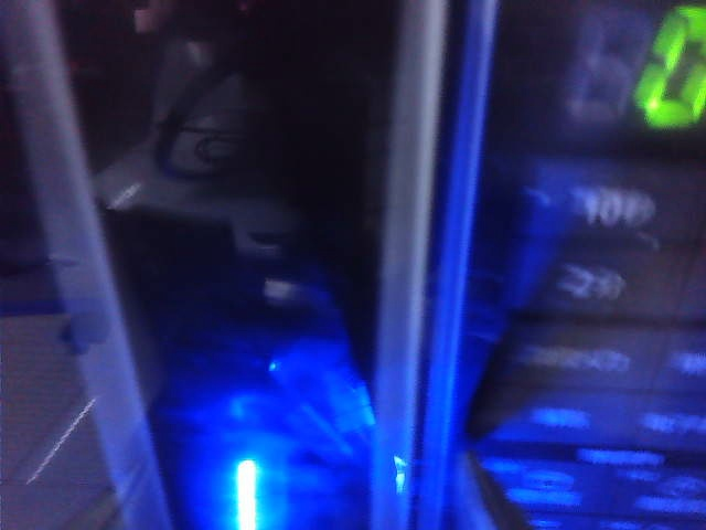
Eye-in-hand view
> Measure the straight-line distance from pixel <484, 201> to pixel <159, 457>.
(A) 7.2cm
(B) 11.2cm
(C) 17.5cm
(A) 7.2cm
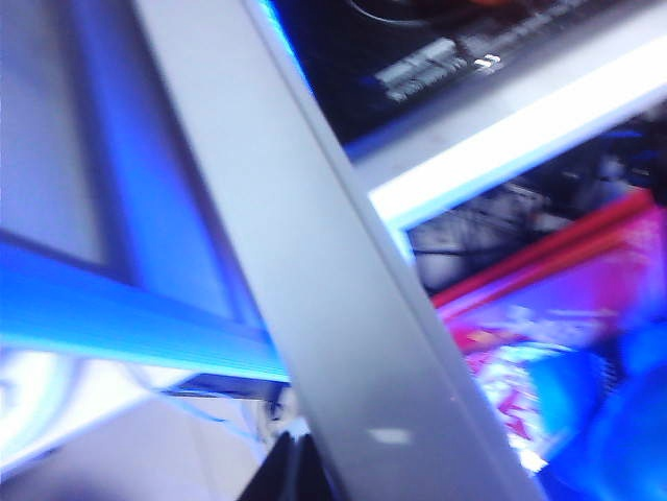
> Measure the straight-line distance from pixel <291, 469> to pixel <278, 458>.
0.3cm
